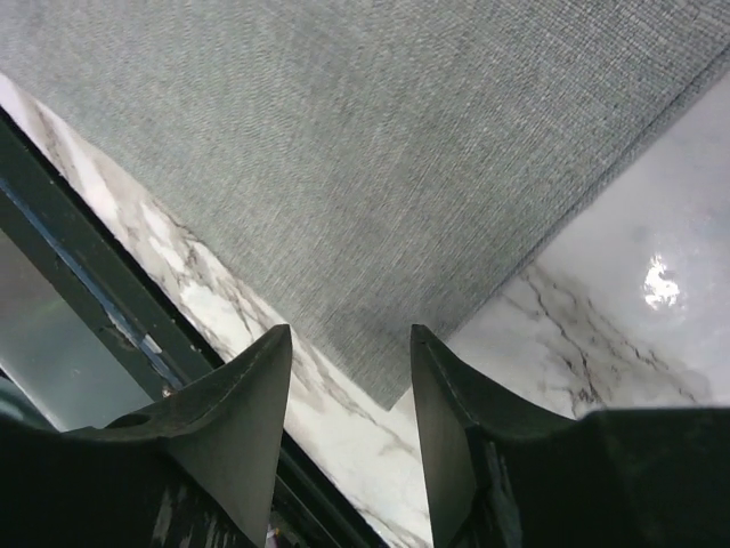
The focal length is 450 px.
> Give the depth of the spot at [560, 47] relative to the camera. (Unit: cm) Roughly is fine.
10
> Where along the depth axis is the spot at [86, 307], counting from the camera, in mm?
351
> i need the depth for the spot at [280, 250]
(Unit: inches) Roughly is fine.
8
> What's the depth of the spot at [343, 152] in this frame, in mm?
151
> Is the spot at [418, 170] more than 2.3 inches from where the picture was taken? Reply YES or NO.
YES
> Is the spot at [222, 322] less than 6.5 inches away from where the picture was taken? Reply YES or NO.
NO
